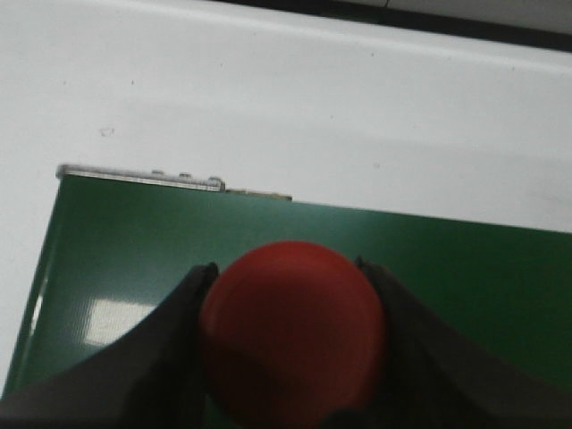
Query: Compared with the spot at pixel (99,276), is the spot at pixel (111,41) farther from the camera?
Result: Yep
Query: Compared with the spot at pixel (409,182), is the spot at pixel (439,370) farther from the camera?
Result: Nope
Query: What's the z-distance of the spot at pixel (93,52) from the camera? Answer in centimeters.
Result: The spot at pixel (93,52) sits about 30.4 centimetres away.
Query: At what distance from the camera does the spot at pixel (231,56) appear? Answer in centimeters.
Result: Approximately 31.4 centimetres.
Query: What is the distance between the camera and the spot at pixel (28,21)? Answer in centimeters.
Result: I'd estimate 30.7 centimetres.
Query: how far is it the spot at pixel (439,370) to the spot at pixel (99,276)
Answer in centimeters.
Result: roughly 16.4 centimetres
